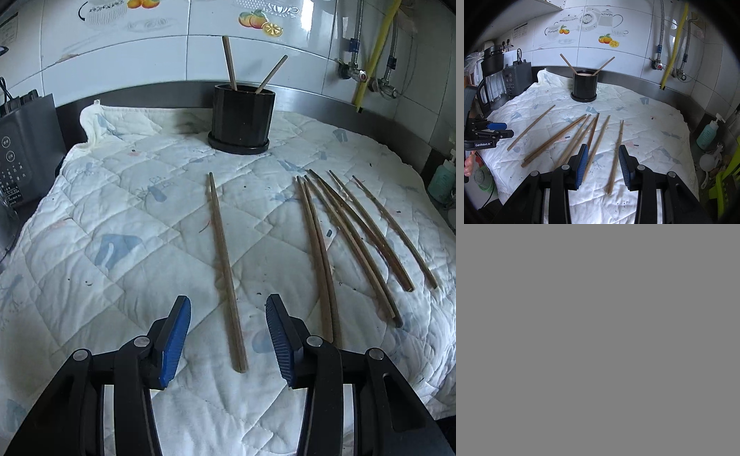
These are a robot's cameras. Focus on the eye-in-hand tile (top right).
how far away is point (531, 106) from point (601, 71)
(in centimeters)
35 centimeters
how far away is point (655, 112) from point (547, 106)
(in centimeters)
45 centimeters
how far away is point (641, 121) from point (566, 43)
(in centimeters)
53 centimeters
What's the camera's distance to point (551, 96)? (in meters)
0.43 meters
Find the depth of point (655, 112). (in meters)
0.43 meters
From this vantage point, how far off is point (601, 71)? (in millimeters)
478 millimeters
